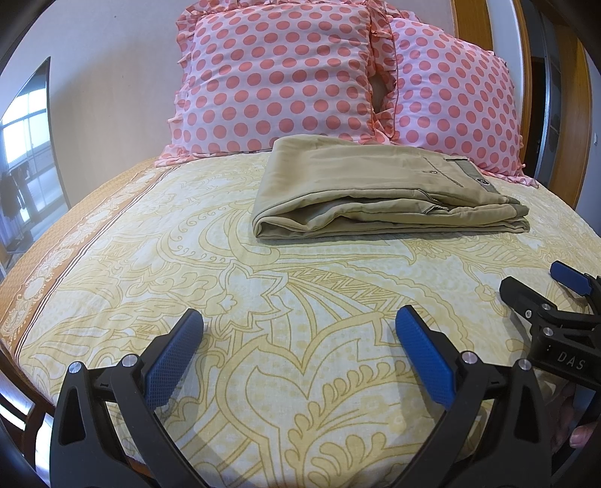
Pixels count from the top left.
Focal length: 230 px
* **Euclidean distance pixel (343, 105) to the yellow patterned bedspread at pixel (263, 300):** 415 mm
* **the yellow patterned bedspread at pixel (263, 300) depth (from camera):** 132 mm
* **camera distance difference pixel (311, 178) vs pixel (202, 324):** 129 mm
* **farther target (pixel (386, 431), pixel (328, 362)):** pixel (328, 362)
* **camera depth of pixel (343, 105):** 392 mm
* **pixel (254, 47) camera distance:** 342 mm
